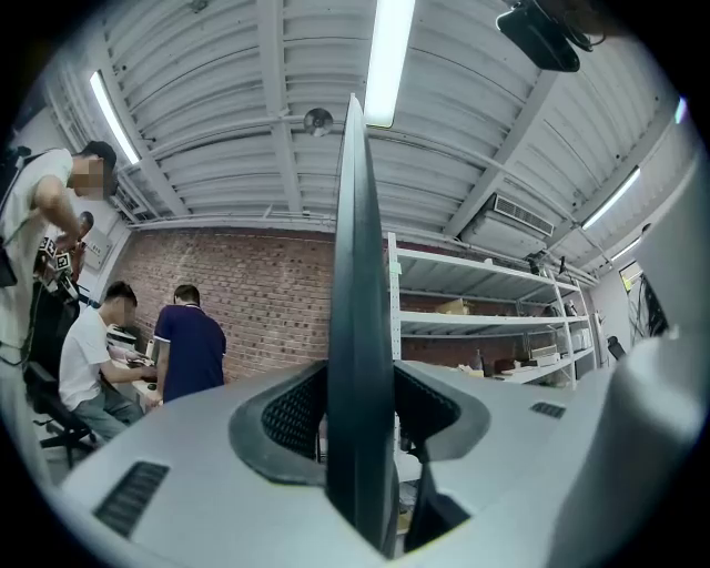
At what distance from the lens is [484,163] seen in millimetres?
1239

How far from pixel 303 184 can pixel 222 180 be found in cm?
108.1

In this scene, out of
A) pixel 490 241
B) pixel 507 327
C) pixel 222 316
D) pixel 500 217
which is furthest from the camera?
pixel 490 241

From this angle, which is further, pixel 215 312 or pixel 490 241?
pixel 490 241

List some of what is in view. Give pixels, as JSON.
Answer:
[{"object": "screen", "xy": [358, 276]}]

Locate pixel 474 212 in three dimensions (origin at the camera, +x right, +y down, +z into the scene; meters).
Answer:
(1.351, -0.793, 1.597)

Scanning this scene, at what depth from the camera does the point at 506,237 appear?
66.43 inches

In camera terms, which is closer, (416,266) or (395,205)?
(416,266)

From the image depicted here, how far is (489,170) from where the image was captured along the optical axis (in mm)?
1231

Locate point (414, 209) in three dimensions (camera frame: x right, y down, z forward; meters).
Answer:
(0.729, -0.908, 1.928)

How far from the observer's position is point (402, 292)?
5.250ft

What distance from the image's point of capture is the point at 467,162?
128.4 cm

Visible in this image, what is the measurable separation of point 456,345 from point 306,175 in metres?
2.360

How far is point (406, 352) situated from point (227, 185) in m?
2.792

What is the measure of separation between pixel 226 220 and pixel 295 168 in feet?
3.539

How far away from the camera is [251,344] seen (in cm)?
129.7

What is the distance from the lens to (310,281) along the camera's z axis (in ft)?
5.291

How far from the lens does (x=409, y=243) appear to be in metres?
1.954
